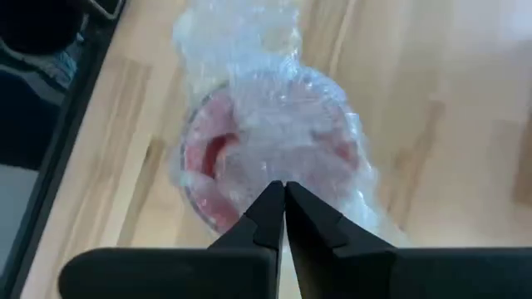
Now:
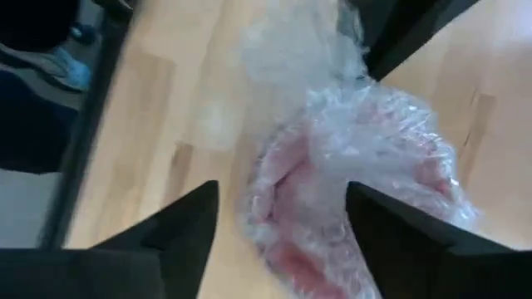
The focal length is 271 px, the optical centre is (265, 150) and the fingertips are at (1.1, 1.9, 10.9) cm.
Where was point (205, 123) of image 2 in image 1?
[177, 120]
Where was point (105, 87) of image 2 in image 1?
[89, 87]
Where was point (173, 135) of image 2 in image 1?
[146, 132]
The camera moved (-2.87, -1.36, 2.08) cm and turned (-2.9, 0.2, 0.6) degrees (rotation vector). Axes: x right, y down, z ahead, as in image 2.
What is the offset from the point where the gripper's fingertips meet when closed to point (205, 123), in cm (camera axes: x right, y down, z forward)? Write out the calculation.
Same point in image 1: (177, 120)
Lens distortion: small
Without the rotation = (177, 120) rotated by (2.9, -0.2, -0.6) degrees = (175, 107)
Parallax in x = 175 − 205 = -30 px
Pixels from centre = 175 − 265 = -90 px
Depth = (focal length × move right − pixels from centre × move ahead) / parallax = (271 × (-2.87) − (-90) × 2.08) / (-30) = (-777.77 − (-187.2)) / (-30) = -590.57 / (-30) = 19.7 cm
Right of the camera = (x − centre x) × depth / focal length = (205 − 265) × 19.7 / 271 = -4.4 cm
Down from the camera = (y − centre y) × depth / focal length = (123 − 150) × 19.7 / 271 = -2.0 cm
From the fingertips = (right, down, depth) − fingertips = (-4.4, -2.0, 19.7) − (1.1, 1.9, 10.9) = (-5.5, -3.9, 8.8) cm
Would closing now pinch that exact spot? no
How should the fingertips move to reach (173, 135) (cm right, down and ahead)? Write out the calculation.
Same point in image 1: (146, 132)
Lens distortion: small
Without the rotation = (146, 132) rotated by (2.9, -0.2, -0.6) degrees = (144, 119)
Parallax in x = 144 − 173 = -29 px
Pixels from centre = 144 − 265 = -121 px
Depth = (focal length × move right − pixels from centre × move ahead) / parallax = (271 × (-2.87) − (-121) × 2.08) / (-29) = (-777.77 − (-251.68)) / (-29) = -526.09 / (-29) = 18.1 cm
Right of the camera = (x − centre x) × depth / focal length = (173 − 265) × 18.1 / 271 = -6.1 cm
Down from the camera = (y − centre y) × depth / focal length = (135 − 150) × 18.1 / 271 = -1.0 cm
From the fingertips = (right, down, depth) − fingertips = (-6.1, -1.0, 18.1) − (1.1, 1.9, 10.9) = (-7.2, -2.9, 7.2) cm
Would closing now pinch that exact spot? no
